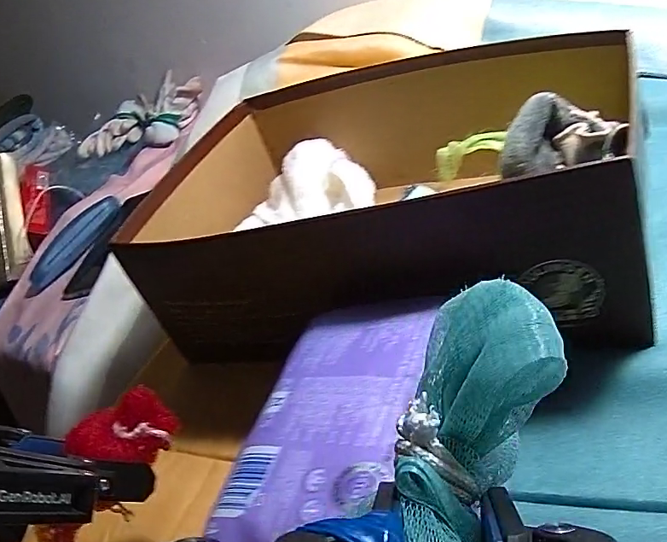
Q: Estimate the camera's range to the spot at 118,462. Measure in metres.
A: Estimated at 0.264 m.
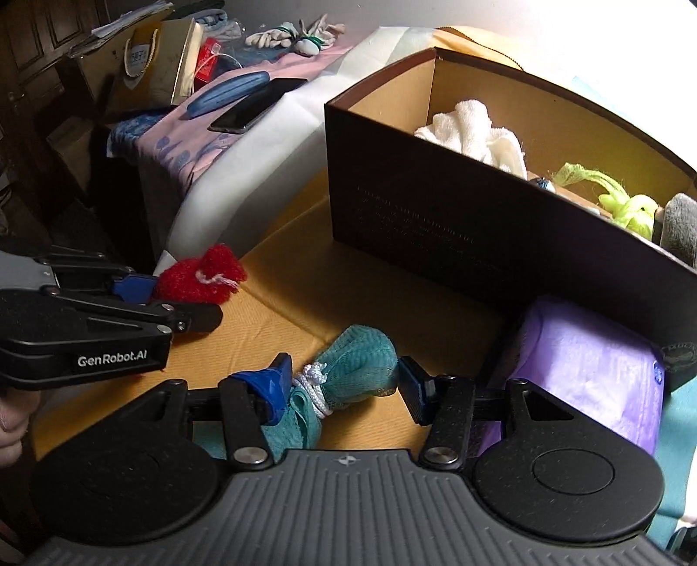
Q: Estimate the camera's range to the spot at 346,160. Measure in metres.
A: Estimated at 0.177 m.
